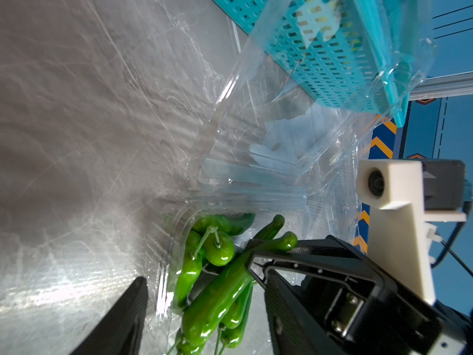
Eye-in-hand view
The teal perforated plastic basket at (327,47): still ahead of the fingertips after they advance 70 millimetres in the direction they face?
yes
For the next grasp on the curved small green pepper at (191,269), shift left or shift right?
left
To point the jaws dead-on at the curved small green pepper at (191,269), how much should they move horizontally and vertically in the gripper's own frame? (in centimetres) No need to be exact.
left: 1; down: 4
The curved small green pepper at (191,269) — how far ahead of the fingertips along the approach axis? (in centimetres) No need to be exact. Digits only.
4
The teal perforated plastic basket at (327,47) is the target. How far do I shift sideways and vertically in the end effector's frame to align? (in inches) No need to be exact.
right: 4; up: 4
